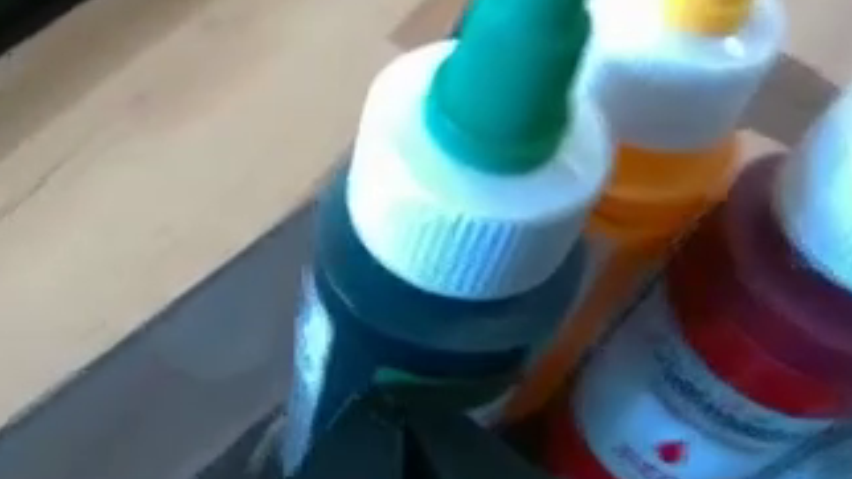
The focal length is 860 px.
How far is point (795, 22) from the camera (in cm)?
25.8
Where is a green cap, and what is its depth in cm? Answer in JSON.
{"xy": [496, 91], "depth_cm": 8.3}
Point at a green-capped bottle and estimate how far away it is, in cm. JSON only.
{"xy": [340, 371], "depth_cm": 11.3}
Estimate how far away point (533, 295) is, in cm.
10.1
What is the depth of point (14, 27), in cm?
21.6
